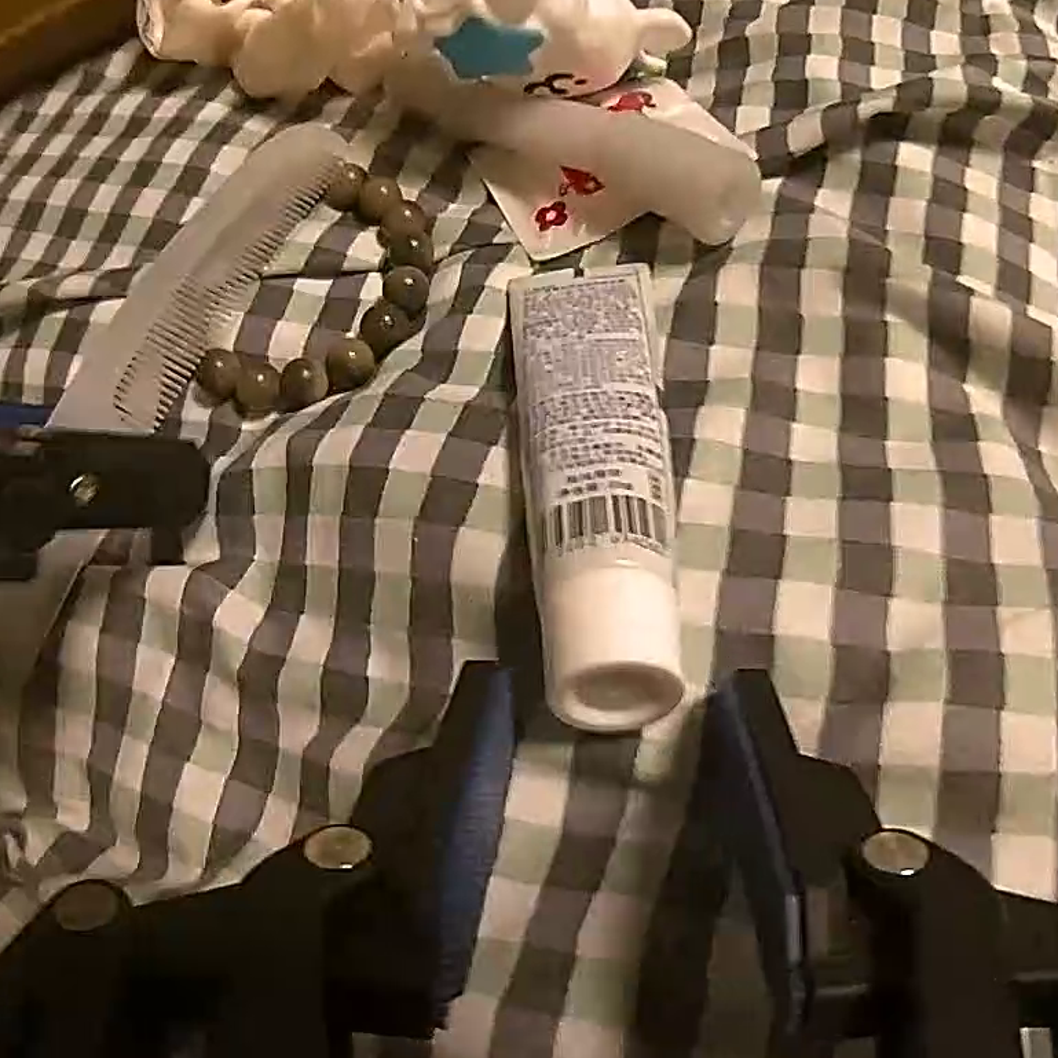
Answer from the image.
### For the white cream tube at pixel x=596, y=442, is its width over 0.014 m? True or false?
true

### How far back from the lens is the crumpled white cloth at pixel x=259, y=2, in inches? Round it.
9

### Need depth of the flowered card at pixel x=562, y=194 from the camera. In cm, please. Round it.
21

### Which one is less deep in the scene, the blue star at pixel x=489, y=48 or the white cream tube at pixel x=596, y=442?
white cream tube

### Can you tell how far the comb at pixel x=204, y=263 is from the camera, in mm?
195

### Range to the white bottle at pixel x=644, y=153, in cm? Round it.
20

